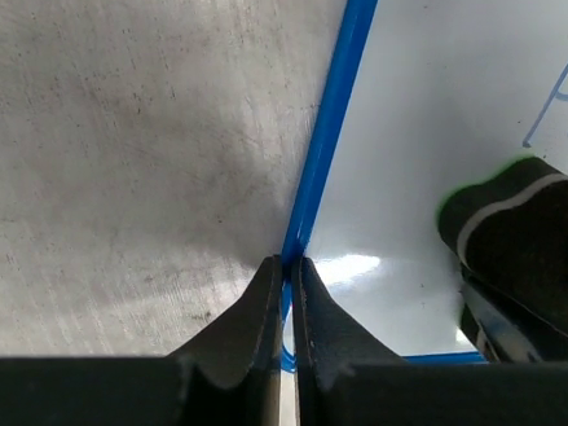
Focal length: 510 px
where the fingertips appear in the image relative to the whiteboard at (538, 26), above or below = below
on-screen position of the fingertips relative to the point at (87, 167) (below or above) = below
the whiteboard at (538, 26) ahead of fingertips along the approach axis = 3.9 cm
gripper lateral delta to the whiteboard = 7.1 cm right
